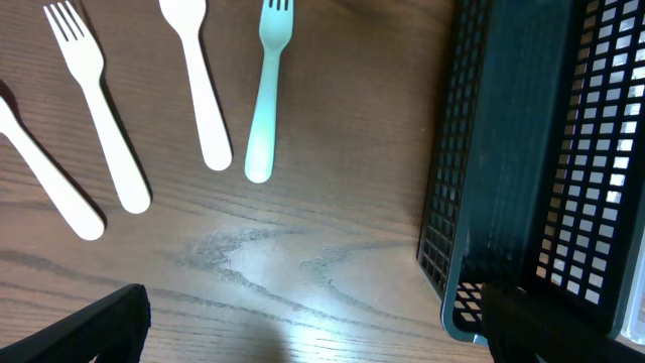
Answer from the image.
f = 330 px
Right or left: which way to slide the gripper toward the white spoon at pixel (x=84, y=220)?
left
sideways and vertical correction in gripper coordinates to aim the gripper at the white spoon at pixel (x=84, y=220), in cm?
19.4 to the left and 7.0 down
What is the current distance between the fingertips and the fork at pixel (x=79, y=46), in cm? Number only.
27.4
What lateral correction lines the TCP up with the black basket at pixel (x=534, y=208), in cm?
18.9 to the right
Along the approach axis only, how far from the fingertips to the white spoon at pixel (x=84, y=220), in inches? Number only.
5.9
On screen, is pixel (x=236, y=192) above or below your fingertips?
above
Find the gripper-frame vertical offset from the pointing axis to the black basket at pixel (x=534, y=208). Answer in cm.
7.8 down
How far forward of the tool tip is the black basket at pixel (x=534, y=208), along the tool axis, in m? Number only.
0.183
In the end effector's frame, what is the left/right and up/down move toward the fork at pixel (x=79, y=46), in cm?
18.6 to the left and 5.6 up
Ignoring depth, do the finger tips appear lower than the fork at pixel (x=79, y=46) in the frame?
yes
